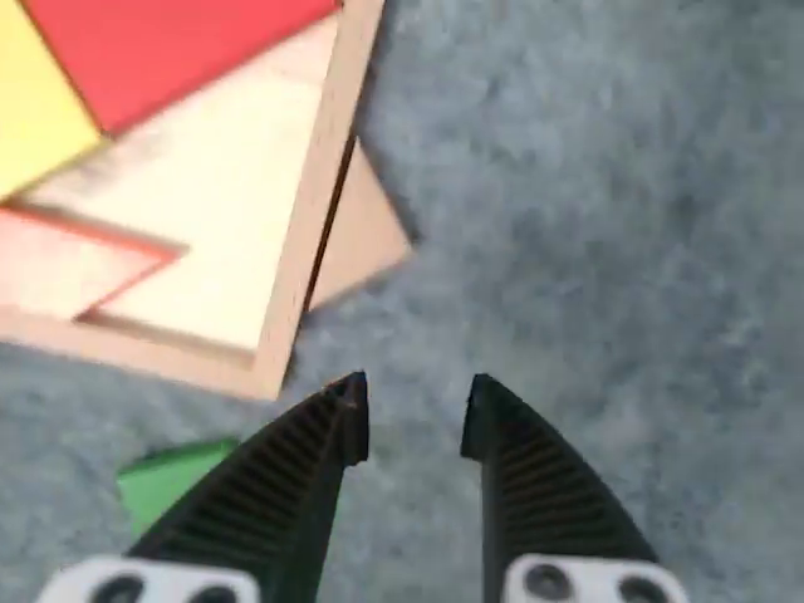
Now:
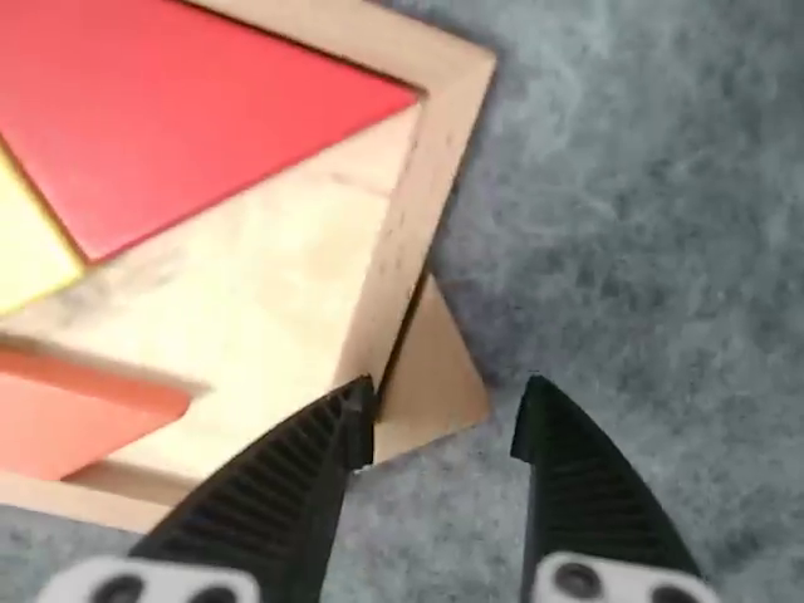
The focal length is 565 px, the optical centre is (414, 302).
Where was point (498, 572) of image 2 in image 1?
[431, 409]
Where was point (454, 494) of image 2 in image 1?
[390, 338]
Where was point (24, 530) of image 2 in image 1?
[39, 385]
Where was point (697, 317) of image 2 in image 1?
[563, 177]
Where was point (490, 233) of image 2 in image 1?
[401, 114]
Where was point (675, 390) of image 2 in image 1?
[554, 239]
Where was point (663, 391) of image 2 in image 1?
[546, 241]
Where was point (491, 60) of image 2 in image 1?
out of view
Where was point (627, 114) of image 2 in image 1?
[491, 21]
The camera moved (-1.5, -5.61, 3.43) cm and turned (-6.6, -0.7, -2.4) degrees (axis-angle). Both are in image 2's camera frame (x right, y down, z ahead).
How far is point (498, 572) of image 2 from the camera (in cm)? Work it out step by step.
Same point in image 1: (431, 409)
Lens distortion: small
Without the rotation = (431, 409) rotated by (6.6, 0.7, 2.4) degrees = (435, 344)
Disparity in y = 344 - 572 = -228 px
Pixels from centre = 344 - 302 = 42 px
Depth = (focal length * move down - pixels from centre * move ahead) / disparity = (565 * (-5.61) - 42 * 3.43) / (-228) = (-3169.65 - 144.06) / (-228) = -3313.71 / (-228) = 14.5 cm
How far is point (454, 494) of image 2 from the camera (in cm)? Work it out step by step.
Same point in image 1: (390, 338)
Lens distortion: small
Without the rotation = (390, 338) rotated by (6.6, 0.7, 2.4) degrees = (397, 272)
Disparity in y = 272 - 494 = -222 px
Pixels from centre = 272 - 302 = -30 px
Depth = (focal length * move down - pixels from centre * move ahead) / disparity = (565 * (-5.61) - (-30) * 3.43) / (-222) = (-3169.65 - (-102.9)) / (-222) = -3066.75 / (-222) = 13.8 cm
